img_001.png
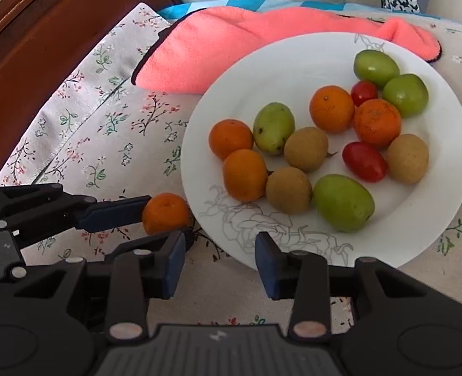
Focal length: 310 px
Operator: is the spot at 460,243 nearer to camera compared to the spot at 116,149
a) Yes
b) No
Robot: a)
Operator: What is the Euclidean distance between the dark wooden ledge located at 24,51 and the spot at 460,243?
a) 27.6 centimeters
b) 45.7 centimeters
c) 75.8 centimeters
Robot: b)
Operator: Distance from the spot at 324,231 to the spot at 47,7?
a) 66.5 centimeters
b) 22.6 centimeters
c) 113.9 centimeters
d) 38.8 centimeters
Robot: d)
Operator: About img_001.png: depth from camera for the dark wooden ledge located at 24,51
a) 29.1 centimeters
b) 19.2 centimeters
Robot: a)
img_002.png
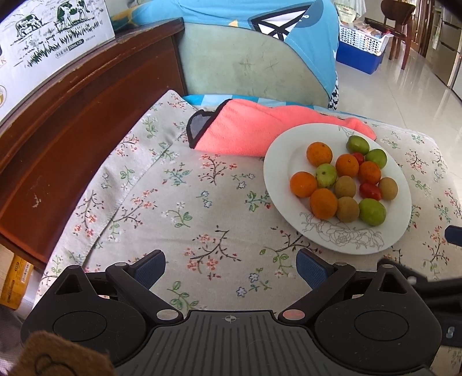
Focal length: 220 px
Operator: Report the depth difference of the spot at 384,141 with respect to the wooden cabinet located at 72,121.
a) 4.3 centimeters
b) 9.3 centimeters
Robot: b)
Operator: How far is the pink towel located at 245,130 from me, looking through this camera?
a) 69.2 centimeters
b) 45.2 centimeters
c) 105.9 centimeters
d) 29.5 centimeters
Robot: d)
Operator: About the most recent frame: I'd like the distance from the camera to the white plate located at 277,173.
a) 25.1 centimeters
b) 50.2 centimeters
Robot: a)
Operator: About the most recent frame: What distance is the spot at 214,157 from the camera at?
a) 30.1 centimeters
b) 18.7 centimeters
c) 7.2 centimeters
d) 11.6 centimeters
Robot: a)
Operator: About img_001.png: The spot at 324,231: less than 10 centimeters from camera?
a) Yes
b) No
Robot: b)
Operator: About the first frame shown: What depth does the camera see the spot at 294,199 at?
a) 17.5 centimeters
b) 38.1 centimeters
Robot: a)
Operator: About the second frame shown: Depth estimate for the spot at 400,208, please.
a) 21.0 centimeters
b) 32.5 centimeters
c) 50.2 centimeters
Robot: a)
